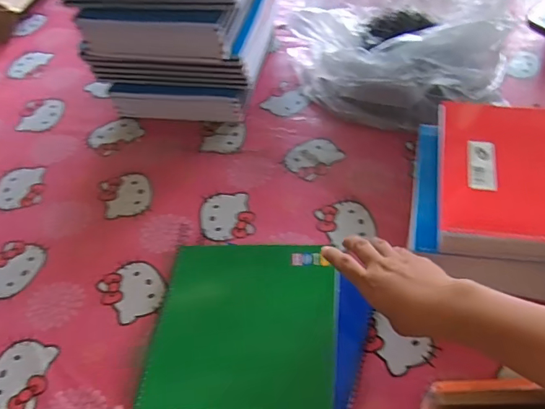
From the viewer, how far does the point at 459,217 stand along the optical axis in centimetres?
55.2

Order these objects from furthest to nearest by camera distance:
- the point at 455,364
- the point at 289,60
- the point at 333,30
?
1. the point at 289,60
2. the point at 333,30
3. the point at 455,364

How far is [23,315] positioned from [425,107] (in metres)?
0.594

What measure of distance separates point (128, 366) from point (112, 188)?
0.907 feet

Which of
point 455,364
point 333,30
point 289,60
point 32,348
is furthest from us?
point 289,60

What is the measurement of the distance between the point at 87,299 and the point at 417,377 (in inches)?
15.93

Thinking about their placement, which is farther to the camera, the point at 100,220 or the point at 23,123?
the point at 23,123

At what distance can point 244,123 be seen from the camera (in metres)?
0.745

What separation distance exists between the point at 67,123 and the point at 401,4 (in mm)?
582

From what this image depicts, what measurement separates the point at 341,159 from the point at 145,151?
0.304 m

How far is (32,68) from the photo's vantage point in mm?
921

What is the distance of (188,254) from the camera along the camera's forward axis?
56.7cm

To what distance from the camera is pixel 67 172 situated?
0.738m

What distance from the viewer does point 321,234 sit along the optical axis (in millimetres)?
592

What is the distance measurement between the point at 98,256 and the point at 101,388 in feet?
0.570

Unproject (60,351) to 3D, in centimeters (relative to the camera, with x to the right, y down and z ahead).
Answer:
(-23.9, 17.0, 55.9)

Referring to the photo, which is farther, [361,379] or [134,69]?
[134,69]

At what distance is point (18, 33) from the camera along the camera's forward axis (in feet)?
3.246

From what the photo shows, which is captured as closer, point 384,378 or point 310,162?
point 384,378

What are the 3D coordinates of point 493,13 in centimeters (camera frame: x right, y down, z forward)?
(30.2, -25.9, 59.0)

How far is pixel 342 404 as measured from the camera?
1.480 feet

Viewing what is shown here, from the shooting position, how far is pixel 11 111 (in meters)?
0.840

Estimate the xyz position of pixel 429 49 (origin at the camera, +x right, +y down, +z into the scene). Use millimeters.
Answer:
(220, -215, 614)
